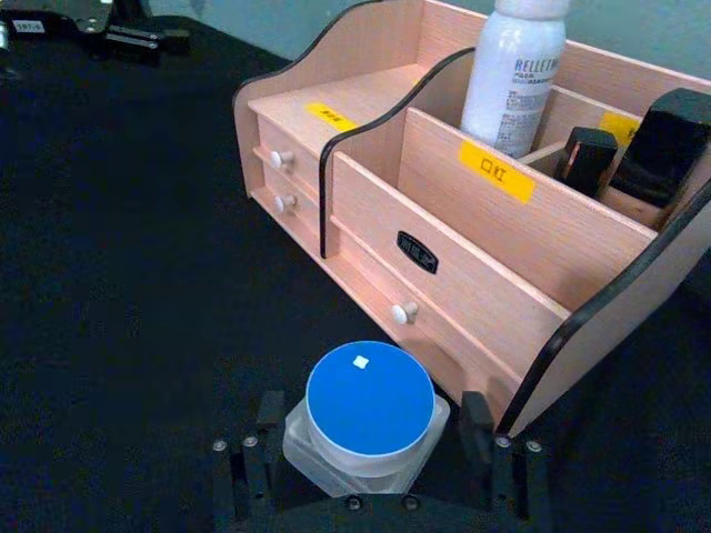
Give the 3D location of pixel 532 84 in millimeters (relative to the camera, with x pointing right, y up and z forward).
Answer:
(94, 95, 226)

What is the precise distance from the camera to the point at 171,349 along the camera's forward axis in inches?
10.37

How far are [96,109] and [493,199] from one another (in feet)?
1.557

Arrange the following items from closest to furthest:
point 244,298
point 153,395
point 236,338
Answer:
1. point 153,395
2. point 236,338
3. point 244,298

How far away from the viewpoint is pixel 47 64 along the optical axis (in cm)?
59.7

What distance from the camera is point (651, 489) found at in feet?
0.679

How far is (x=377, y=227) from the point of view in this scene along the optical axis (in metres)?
0.252

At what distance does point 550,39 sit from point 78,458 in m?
0.312

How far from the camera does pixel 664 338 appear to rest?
27.3 centimetres

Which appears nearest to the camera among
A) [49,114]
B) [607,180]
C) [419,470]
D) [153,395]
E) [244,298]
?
[419,470]

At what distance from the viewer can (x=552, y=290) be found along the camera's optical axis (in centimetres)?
23.8

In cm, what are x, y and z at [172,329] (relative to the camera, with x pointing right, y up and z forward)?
(-11.3, -3.9, 27.5)

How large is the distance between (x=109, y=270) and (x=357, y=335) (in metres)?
0.184

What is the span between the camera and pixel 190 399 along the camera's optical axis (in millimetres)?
240

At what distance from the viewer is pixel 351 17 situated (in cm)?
33.8

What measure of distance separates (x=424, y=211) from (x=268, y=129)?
16.4cm

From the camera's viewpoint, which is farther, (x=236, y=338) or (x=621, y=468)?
(x=236, y=338)

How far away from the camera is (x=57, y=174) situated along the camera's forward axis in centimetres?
39.7

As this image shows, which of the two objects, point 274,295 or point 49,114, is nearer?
point 274,295

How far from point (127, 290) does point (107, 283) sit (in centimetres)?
1.7

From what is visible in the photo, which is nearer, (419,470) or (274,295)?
(419,470)

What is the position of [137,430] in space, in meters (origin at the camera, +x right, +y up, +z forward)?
(-0.112, -0.085, 0.226)

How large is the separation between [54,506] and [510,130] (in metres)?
0.297
